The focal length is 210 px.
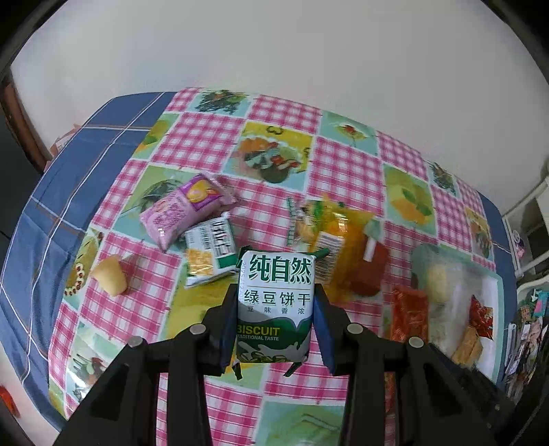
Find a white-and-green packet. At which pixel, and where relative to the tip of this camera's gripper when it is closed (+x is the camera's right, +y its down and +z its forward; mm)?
(209, 254), offset (-63, -17, 72)

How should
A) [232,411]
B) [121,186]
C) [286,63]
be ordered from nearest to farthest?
1. [232,411]
2. [121,186]
3. [286,63]

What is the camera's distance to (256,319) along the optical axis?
99 millimetres

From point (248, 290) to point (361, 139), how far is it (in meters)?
0.353

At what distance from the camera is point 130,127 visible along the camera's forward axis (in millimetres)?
313

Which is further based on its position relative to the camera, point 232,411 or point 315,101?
point 315,101

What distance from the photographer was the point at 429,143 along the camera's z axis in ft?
1.101

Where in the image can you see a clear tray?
[473,274]

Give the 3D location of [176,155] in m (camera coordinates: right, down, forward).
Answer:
(-0.148, -0.123, 0.281)

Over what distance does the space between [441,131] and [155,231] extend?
539mm

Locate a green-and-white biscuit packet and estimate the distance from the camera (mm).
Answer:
[274,302], 101 mm

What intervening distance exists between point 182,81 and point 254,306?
0.491 m

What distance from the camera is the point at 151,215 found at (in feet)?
0.685

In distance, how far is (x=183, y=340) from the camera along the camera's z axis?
0.067 meters

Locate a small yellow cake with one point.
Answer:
(109,278)

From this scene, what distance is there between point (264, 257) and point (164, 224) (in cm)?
15.0

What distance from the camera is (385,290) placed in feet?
0.770

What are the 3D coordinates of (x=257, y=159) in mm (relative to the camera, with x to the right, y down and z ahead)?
(-23, -111, 291)

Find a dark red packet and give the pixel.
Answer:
(409, 316)

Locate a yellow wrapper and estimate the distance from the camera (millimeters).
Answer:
[339,236], 196 millimeters

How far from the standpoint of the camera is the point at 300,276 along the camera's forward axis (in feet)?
0.347

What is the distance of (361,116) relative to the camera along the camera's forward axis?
344 mm

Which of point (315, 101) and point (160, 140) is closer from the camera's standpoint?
point (160, 140)
